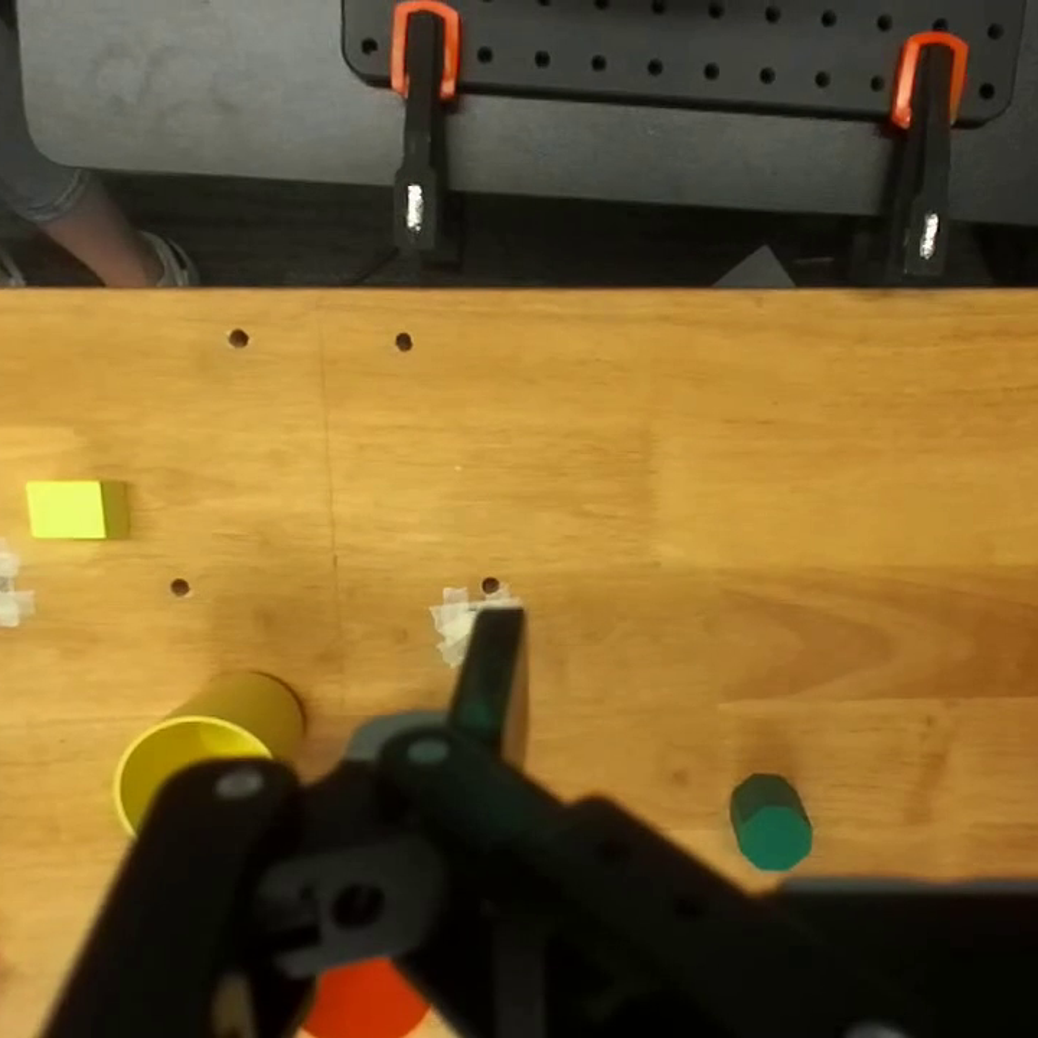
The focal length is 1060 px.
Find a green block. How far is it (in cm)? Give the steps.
Location: (772, 822)
Edge pixels: (734, 834), (805, 812)
Size in pixels = sqrt((805 - 734)^2 + (834 - 812)^2) = 74 px
Actual size ≈ 3.9 cm
Depth = focal length * actual size / size in pixels = 1060 * 3.9 / 74 = 55.9 cm
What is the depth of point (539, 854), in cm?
9.1
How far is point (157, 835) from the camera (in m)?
0.100
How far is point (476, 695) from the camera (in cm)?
12.9
